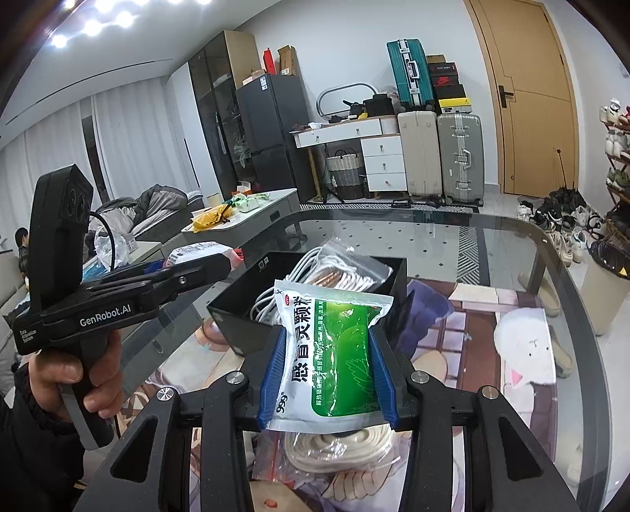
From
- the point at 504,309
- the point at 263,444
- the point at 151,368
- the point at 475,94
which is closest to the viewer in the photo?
the point at 263,444

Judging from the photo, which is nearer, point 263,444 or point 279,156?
point 263,444

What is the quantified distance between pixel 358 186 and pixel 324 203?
0.393 metres

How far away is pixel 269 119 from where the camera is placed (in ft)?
6.498

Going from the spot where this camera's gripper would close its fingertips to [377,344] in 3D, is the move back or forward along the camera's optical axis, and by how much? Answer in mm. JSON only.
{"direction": "back", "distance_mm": 25}

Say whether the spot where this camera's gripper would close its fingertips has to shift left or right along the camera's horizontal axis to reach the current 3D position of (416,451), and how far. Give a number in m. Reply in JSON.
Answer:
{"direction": "right", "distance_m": 0.022}

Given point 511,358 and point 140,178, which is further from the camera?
point 140,178

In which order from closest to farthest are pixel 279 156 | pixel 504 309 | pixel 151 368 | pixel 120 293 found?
pixel 120 293
pixel 504 309
pixel 151 368
pixel 279 156

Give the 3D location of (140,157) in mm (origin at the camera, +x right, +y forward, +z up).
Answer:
(-2596, 2320, 1609)

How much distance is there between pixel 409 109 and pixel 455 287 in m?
1.824

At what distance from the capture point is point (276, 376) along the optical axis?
0.091 m

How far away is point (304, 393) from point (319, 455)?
0.082 metres

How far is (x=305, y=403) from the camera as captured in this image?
0.310 feet

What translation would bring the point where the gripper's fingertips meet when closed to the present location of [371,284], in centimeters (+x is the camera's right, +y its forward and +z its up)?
(4.0, 9.1, 2.6)

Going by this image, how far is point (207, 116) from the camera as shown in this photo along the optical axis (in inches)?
89.91

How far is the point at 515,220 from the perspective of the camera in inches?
16.81

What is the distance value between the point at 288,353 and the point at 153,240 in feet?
6.194

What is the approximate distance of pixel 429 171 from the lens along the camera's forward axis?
5.489ft

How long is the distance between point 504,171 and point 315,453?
2.517 metres

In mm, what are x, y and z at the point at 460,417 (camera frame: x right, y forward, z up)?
(45, 62, -49)

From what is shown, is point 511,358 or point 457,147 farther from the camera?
point 457,147

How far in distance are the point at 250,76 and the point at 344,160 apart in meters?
1.516

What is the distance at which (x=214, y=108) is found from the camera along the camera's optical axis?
218.0cm

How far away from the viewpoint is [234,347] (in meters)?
0.251

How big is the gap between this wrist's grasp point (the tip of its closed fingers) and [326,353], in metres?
0.018

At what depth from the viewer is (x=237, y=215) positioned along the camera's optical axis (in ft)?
3.959

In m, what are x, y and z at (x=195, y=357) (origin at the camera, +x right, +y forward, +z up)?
(-0.171, 0.268, -0.110)
